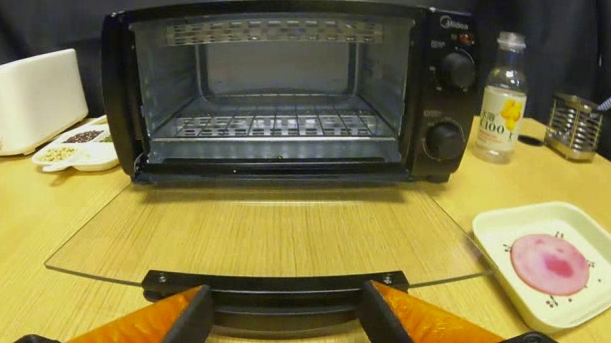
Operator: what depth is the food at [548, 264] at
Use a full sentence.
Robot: Along the camera's viewing axis, the food at [548, 264] is 179 mm out.
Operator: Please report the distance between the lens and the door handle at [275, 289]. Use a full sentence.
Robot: The camera depth at the door handle at [275, 289] is 148 mm.
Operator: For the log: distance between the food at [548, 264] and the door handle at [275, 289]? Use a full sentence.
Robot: The real-world distance between the food at [548, 264] and the door handle at [275, 289] is approximately 200 mm.
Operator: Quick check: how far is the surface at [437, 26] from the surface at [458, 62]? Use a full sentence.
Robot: Between the surface at [437, 26] and the surface at [458, 62], the distance is 37 mm.
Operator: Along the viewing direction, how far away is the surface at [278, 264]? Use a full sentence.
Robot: The image puts the surface at [278, 264] at a depth of 206 mm.
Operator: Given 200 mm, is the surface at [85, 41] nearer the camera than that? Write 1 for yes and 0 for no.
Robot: 0
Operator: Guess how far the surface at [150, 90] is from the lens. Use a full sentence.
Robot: In this image, the depth of the surface at [150, 90] is roughly 271 mm.
